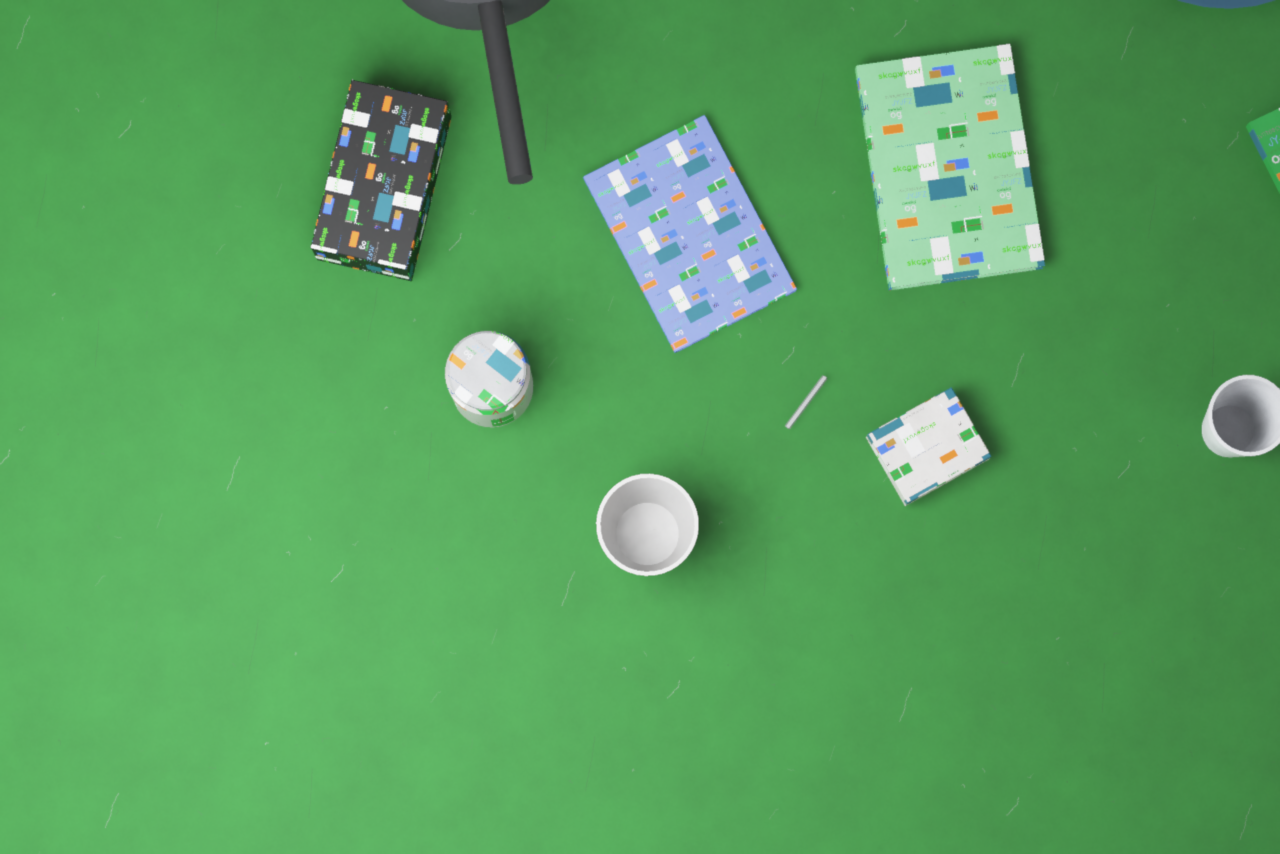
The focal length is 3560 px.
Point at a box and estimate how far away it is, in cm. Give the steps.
Pixel: (381, 180)
Endpoints: (360, 269), (402, 91)
Size in the image = √((402 - 360)² + (269 - 91)²) = 183 px
Physical size ≈ 16.3 cm
Distance from the camera = focal length · physical size / size in the image = 3560 · 16.3 / 183 = 317.1 cm
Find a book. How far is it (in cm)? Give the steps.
Pixel: (689, 234)
Endpoints: (644, 146), (736, 321)
Size in the image = √((736 - 644)² + (321 - 146)²) = 198 px
Physical size ≈ 18.0 cm
Distance from the camera = focal length · physical size / size in the image = 3560 · 18.0 / 198 = 323.6 cm
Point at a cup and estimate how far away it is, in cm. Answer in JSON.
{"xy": [1243, 417], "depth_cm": 319.1}
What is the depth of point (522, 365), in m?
3.086
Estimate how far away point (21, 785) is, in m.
3.156
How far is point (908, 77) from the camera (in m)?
3.216
